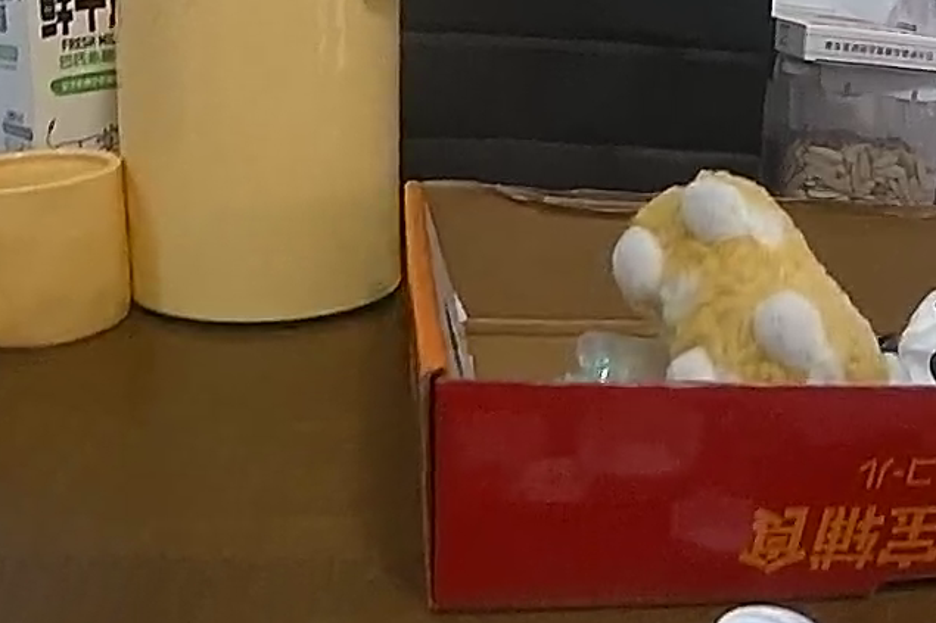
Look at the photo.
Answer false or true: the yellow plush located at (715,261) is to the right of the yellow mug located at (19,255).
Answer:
true
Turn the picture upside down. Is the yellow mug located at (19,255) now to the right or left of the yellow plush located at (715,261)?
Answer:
right
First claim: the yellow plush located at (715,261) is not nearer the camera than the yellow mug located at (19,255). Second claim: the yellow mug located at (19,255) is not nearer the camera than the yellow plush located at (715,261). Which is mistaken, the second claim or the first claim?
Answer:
the first claim
